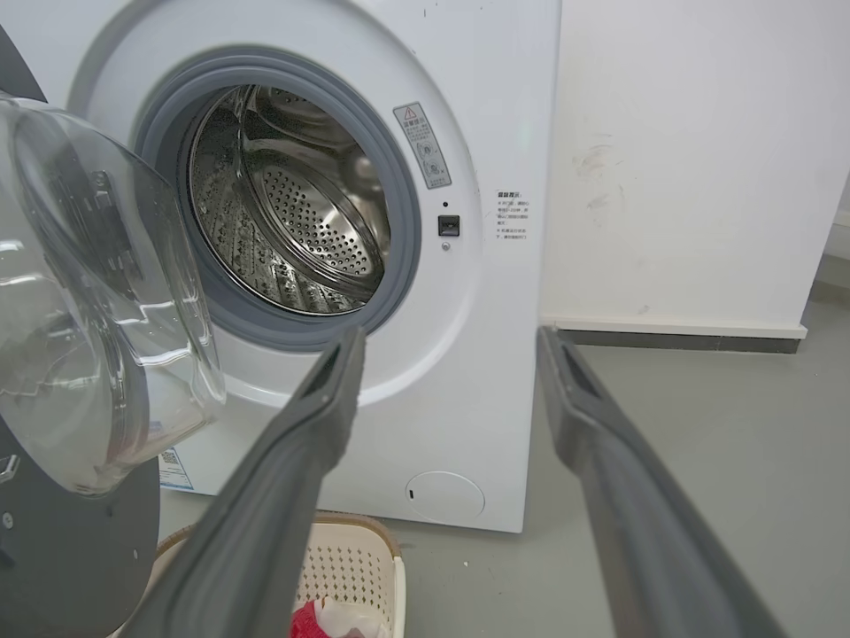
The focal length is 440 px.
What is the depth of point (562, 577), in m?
0.61
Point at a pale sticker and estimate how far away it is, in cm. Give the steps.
Pixel: (412, 116)
Edges: (405, 104), (442, 186)
Size in the image = sqrt((442 - 405)^2 + (186 - 104)^2) = 90 px
Physical size: about 8.2 cm
Distance = focal length * physical size / size in the image = 440 * 8.2 / 90 = 40.1 cm
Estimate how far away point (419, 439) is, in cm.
58.3
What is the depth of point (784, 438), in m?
0.81
